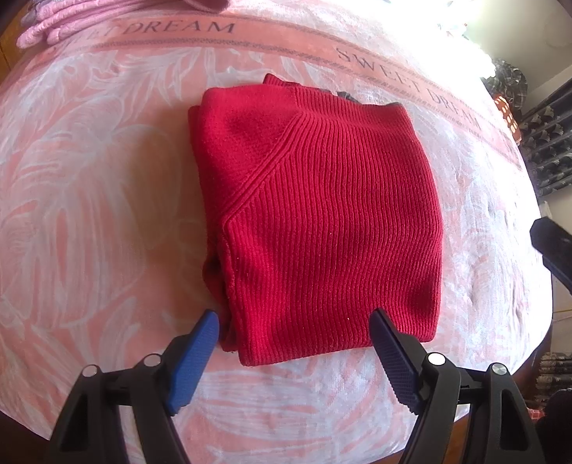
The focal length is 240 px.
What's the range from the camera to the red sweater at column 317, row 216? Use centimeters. Maybe 17.2 cm.
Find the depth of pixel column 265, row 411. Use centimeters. That's 15.7 cm.
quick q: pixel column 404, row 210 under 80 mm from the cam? no
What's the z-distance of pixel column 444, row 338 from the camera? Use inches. 8.8 in or so.
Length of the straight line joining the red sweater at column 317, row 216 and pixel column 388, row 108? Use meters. 0.201 m or so.
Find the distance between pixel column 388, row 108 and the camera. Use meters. Estimated at 0.258 m.
